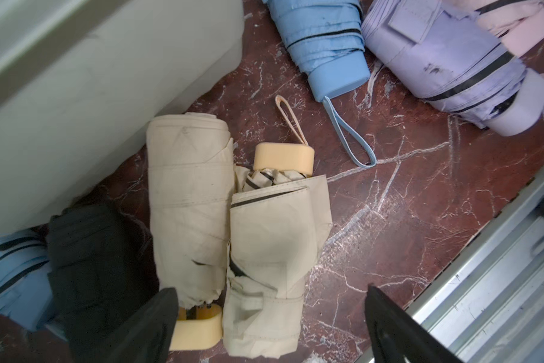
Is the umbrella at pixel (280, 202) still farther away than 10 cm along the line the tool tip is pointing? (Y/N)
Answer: N
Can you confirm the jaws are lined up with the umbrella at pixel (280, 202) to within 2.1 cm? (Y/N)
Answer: Y
